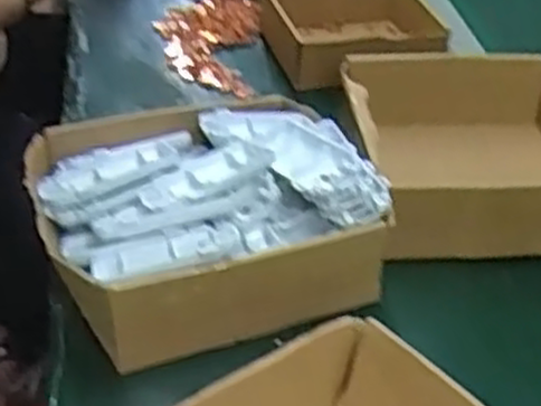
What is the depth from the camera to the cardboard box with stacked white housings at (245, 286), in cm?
61.8
